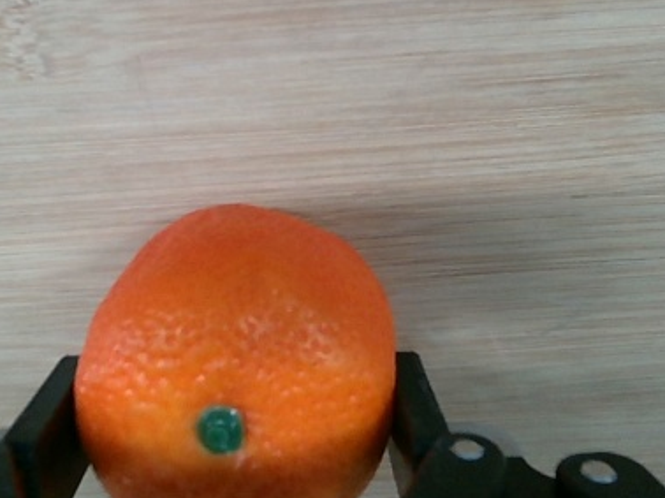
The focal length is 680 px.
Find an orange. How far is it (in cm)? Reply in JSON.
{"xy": [234, 386], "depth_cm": 11.7}
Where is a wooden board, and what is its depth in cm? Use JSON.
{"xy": [563, 108], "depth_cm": 16.7}
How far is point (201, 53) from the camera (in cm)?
16.8
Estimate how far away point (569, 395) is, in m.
0.178
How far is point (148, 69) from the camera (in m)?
0.169
